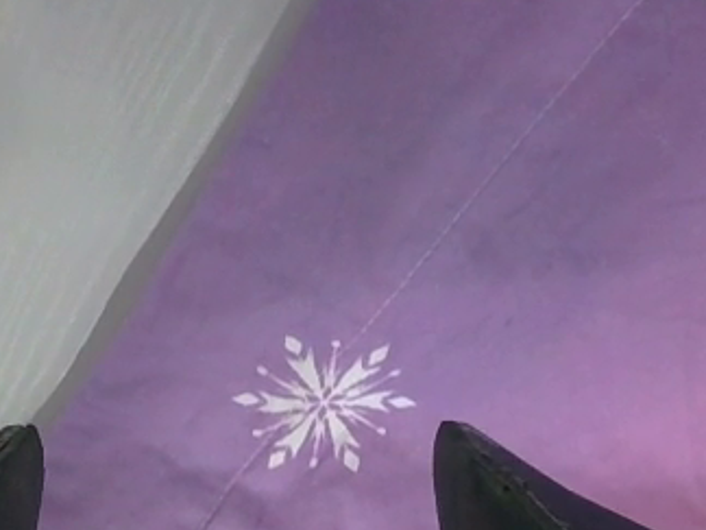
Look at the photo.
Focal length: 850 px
### From the camera, how far is the surface at [319, 105]? (in cm)
Seen from the camera, the surface at [319, 105] lies at a depth of 16.3 cm.

### Work out how far the surface at [698, 127] is from the camera's viewpoint. (in cm)
Relative to the camera, the surface at [698, 127] sits at a depth of 16.6 cm.

### Work out how far the surface at [630, 293] is from the camera's viewpoint. (in cm)
The distance from the camera to the surface at [630, 293] is 18.7 cm.

